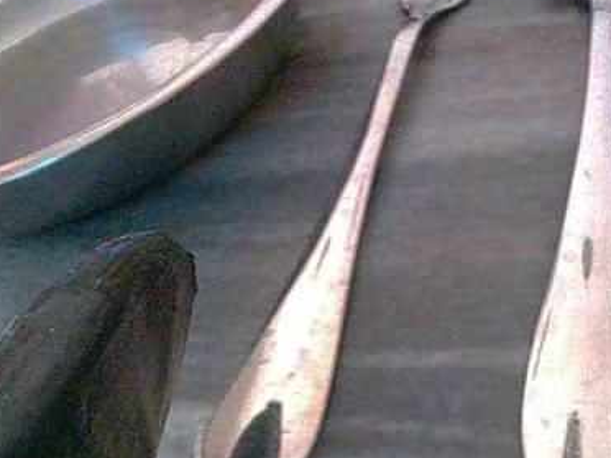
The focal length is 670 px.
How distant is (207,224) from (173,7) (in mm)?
104

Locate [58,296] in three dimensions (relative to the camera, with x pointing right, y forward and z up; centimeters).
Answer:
(-2.7, 7.6, -0.7)

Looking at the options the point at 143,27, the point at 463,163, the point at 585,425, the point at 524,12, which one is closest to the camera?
the point at 585,425

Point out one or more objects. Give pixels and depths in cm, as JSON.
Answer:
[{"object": "fork", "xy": [349, 229], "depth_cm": 13.3}]

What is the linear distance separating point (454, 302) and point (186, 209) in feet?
0.23

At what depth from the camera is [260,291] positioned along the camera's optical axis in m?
0.13

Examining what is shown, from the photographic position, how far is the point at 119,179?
0.504ft

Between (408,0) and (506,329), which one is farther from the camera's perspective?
(408,0)

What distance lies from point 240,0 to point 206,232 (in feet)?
0.30

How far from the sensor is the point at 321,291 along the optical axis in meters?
0.12

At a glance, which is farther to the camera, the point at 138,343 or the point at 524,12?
the point at 524,12

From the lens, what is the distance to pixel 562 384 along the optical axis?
0.317 ft

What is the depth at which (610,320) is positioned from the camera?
100 millimetres

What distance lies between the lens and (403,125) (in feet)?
0.50

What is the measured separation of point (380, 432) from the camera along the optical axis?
0.10m

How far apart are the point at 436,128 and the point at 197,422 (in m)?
0.08

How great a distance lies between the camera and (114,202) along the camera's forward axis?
165 millimetres

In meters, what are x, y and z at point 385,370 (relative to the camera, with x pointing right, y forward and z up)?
(0.014, 0.111, -0.024)
